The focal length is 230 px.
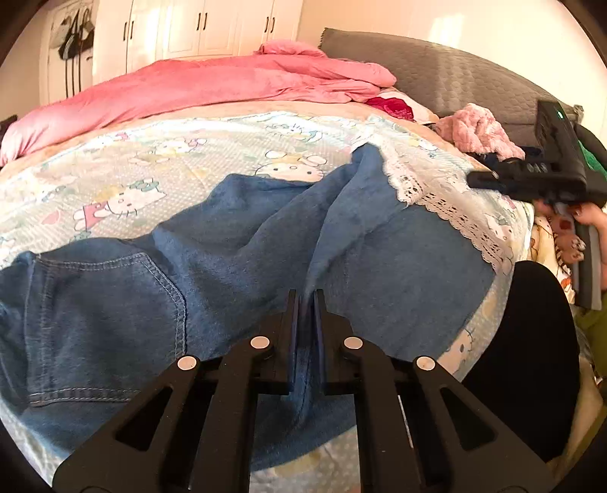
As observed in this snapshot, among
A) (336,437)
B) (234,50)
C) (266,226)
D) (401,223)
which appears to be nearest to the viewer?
(336,437)

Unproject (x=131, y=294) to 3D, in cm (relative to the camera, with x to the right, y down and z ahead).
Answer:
(-10.8, 3.3, 11.6)

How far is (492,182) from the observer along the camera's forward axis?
7.38 inches

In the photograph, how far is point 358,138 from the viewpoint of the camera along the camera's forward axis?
446 millimetres

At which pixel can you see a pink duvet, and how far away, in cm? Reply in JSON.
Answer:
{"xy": [197, 87], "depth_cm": 54.3}

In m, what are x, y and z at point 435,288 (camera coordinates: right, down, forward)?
(0.111, 0.039, 0.171)

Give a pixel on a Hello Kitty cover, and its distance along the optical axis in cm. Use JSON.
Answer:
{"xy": [159, 159], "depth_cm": 28.2}

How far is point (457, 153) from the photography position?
664 millimetres

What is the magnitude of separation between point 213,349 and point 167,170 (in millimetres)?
258

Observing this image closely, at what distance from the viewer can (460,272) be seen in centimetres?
19.0

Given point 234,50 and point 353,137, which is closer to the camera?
point 353,137

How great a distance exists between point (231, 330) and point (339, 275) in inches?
3.26

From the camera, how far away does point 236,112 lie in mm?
516

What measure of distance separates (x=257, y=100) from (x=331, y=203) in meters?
0.673

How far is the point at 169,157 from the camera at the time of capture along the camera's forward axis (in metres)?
0.290

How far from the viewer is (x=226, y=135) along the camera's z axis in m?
0.367

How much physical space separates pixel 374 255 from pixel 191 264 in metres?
0.139

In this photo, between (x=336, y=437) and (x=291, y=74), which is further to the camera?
(x=291, y=74)

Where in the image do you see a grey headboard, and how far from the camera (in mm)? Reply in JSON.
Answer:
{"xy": [455, 76], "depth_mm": 893}

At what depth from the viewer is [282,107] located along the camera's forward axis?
2.034 ft
